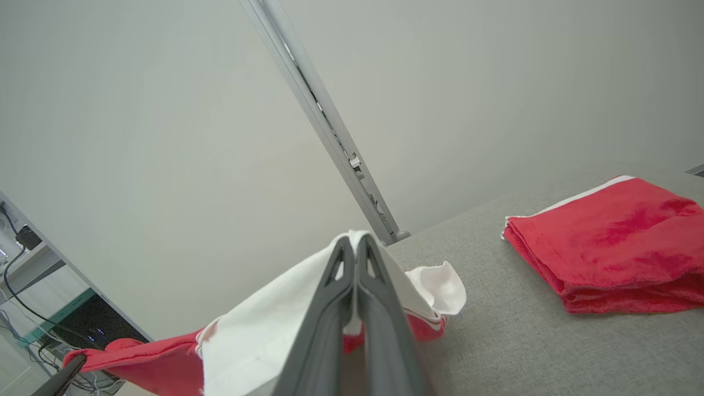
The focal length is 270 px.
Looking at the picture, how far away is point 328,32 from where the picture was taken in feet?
2.037

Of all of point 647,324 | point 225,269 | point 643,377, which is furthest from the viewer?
point 225,269

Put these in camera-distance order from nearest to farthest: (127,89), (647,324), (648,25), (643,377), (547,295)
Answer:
1. (643,377)
2. (647,324)
3. (547,295)
4. (648,25)
5. (127,89)

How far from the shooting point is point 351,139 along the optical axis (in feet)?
2.313

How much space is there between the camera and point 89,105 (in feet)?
2.343

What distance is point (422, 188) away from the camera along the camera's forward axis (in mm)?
736

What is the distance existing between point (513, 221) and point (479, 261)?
63 mm

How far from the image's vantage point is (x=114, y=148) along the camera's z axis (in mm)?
752

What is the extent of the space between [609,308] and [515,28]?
2.017ft

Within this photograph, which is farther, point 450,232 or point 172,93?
point 172,93

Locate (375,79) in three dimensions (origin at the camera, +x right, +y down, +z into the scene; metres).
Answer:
(0.061, -0.281, 0.647)

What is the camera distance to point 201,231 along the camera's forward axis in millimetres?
826

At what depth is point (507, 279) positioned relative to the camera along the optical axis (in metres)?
0.278

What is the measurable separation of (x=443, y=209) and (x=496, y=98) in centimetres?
30.6

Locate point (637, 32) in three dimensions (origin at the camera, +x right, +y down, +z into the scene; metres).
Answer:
(0.626, -0.361, 0.552)

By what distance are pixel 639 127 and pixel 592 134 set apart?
114mm

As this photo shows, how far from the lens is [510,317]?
239 mm

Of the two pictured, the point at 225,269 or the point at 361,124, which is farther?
the point at 225,269

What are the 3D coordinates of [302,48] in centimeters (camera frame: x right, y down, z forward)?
(-11.2, -35.1, 63.7)

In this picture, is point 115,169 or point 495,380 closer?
point 495,380

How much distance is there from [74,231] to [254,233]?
2.043ft

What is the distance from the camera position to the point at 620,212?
24.3 cm

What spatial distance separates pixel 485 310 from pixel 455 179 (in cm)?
50.7
